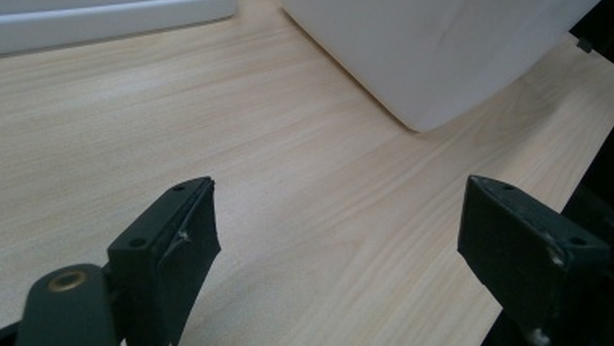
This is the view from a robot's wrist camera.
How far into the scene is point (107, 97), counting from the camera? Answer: about 7.8 inches
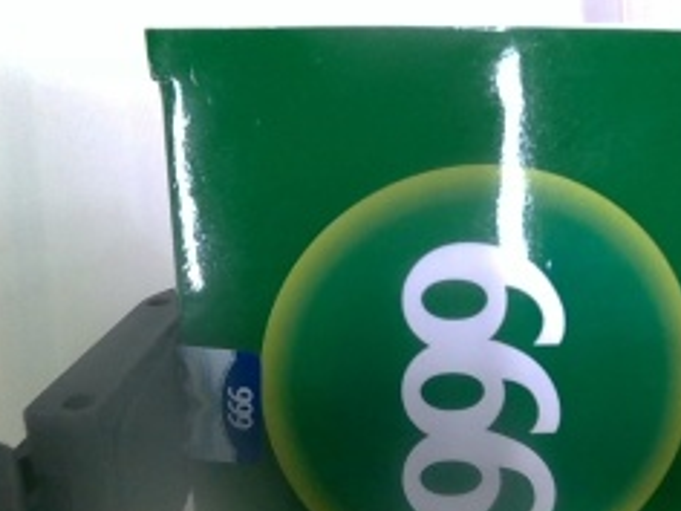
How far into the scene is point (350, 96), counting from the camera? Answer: about 2.8 inches
